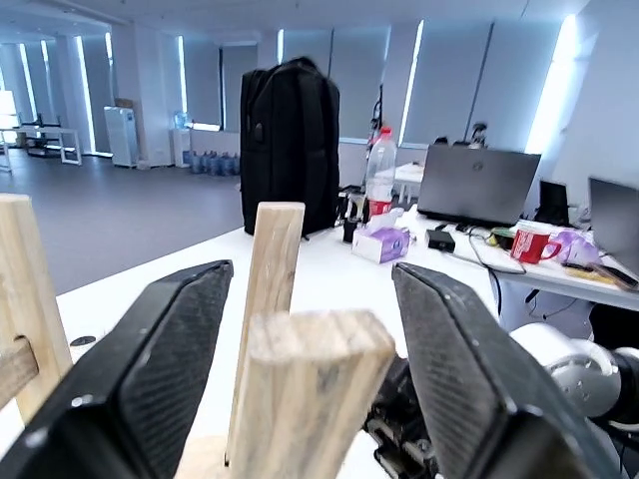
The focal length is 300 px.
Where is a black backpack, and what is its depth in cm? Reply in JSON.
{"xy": [290, 139], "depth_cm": 72.8}
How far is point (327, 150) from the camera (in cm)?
79.7
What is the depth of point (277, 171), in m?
0.743
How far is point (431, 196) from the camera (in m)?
1.129
